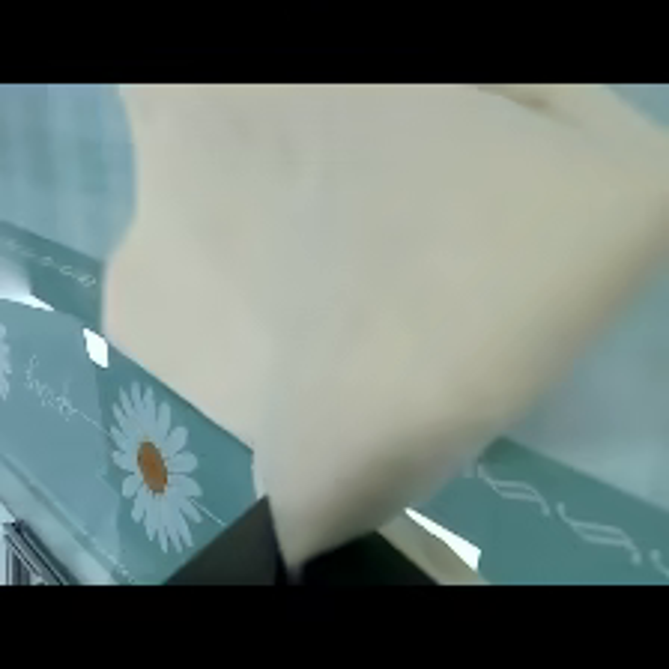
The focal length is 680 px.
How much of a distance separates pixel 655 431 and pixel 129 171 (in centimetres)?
33.4

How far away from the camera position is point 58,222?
0.52m

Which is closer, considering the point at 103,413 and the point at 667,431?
the point at 667,431

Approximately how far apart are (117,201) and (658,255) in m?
0.33

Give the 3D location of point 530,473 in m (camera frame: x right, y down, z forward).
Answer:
(0.092, 0.039, 0.264)

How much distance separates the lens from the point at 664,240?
21.6 centimetres

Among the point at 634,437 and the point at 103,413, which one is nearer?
the point at 634,437

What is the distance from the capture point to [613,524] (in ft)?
0.80

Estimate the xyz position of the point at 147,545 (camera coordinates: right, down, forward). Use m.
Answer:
(-0.111, 0.135, 0.532)

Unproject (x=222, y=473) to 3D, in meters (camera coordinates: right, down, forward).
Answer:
(-0.043, 0.064, 0.428)

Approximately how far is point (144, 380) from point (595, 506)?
31.5 cm

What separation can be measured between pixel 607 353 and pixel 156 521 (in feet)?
1.21

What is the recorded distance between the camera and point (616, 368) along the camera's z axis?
0.758 feet

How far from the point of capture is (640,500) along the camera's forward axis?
0.23 metres

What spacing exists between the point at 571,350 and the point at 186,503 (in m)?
0.30

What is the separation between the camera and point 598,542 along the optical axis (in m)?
0.25

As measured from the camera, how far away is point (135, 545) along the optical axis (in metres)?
0.55

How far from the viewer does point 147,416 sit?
1.597 ft

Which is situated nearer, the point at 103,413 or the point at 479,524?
the point at 479,524

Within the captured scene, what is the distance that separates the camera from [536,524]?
26.7 cm

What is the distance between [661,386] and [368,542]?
0.13 metres
